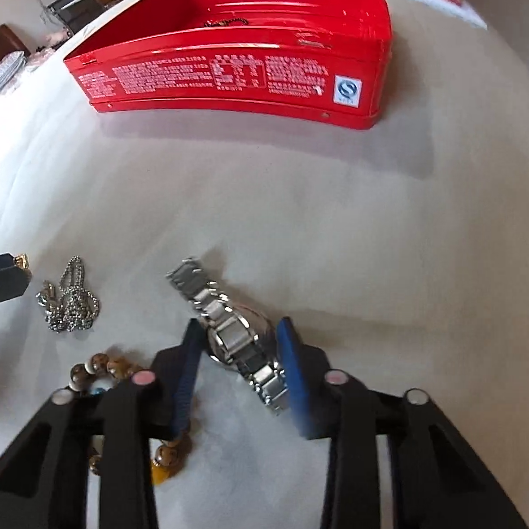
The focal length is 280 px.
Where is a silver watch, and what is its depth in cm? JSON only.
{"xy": [240, 335], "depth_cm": 11.3}
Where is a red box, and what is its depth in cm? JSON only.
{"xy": [298, 43], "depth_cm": 11.0}
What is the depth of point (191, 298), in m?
0.13
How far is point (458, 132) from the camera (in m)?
0.14
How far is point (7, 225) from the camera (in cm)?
18.1
